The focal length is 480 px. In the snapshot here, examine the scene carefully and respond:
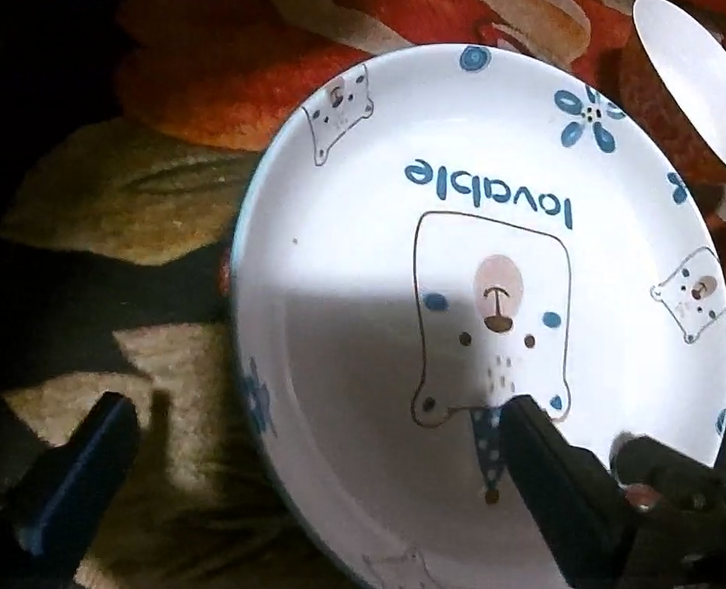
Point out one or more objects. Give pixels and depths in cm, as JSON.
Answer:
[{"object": "tabletop cloth", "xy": [199, 77], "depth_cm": 16.3}]

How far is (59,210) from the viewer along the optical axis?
0.138 meters

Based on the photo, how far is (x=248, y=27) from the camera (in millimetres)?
174

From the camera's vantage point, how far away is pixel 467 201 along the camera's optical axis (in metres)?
0.165

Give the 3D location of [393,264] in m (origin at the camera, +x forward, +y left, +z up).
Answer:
(0.151, -0.010, 0.009)

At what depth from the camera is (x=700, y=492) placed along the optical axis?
117 mm

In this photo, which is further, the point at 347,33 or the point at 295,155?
the point at 347,33

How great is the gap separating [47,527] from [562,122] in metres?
0.201

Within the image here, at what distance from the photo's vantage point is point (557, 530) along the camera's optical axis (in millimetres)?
79

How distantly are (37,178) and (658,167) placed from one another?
237 millimetres

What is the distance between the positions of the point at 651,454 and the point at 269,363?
0.133 meters

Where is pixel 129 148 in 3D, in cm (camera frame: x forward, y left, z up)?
(14.9, 8.2, 5.1)

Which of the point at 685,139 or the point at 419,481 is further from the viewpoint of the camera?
the point at 685,139

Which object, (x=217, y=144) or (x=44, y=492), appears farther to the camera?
(x=217, y=144)

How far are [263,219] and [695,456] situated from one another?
17.1 cm

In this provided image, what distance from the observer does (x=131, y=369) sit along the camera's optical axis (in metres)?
0.133

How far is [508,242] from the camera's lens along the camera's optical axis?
0.547 ft

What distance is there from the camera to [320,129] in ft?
0.438
